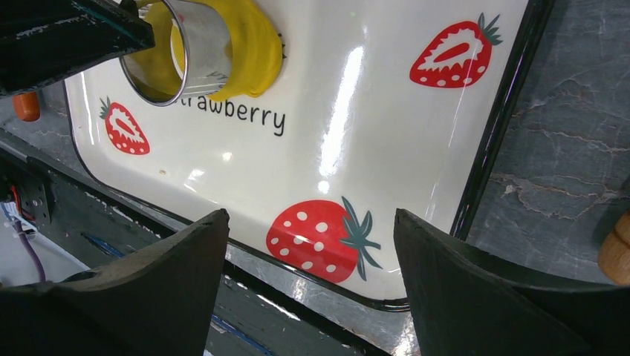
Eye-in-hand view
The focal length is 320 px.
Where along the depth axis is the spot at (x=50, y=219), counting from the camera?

Roughly 16.4 inches from the viewpoint.

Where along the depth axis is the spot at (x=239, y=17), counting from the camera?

Roughly 7.7 inches from the viewpoint.

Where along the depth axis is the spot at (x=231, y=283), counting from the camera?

Roughly 11.7 inches from the viewpoint.

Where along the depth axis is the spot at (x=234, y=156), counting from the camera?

Roughly 9.6 inches from the viewpoint.

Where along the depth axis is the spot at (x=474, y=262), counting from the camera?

Roughly 3.3 inches from the viewpoint.

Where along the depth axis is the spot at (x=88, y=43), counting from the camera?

Roughly 6.4 inches from the viewpoint.

